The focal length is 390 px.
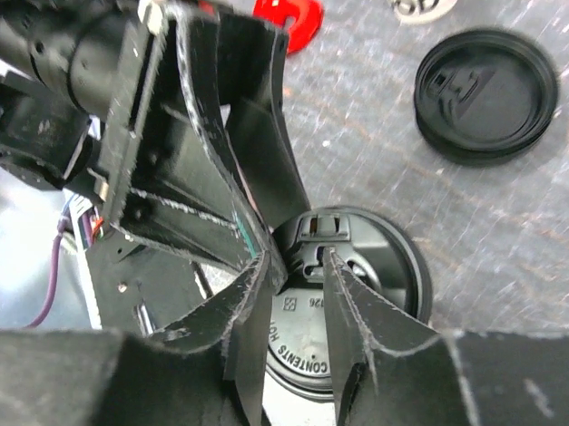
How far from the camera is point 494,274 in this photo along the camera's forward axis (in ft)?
0.826

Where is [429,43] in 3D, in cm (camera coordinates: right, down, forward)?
(13.1, -15.3, 34.7)

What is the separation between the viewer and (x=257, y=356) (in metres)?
0.112

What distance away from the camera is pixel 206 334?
7.5cm

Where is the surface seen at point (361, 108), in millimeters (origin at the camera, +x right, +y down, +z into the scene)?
(71, -95, 354)

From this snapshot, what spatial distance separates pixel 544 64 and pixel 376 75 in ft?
0.463

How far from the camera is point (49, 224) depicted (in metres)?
0.511

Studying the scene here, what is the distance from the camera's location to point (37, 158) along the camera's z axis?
34.0 centimetres

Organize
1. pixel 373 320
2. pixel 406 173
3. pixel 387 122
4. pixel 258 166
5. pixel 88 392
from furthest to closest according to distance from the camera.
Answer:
pixel 387 122 > pixel 406 173 > pixel 258 166 > pixel 373 320 > pixel 88 392

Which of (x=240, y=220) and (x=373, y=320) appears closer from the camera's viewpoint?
(x=373, y=320)

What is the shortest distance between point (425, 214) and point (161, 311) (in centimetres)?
24.9

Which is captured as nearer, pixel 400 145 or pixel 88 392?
pixel 88 392

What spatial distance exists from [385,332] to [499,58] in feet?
0.911

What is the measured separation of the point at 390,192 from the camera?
309mm

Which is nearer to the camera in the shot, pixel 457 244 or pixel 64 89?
pixel 64 89

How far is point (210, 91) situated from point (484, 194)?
211 mm

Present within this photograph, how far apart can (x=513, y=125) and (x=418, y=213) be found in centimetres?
8.8

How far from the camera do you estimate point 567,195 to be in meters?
0.249

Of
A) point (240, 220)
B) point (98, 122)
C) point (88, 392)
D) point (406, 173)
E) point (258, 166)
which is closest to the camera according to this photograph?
point (88, 392)

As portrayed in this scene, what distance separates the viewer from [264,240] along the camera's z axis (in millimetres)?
175

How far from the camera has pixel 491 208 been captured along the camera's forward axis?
269mm

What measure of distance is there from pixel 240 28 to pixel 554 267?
0.763 feet

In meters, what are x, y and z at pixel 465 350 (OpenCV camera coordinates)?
(0.016, 0.012, 0.033)
